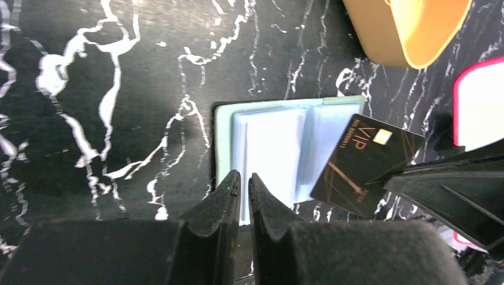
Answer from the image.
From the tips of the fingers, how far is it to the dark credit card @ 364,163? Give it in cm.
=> 10.4 cm.
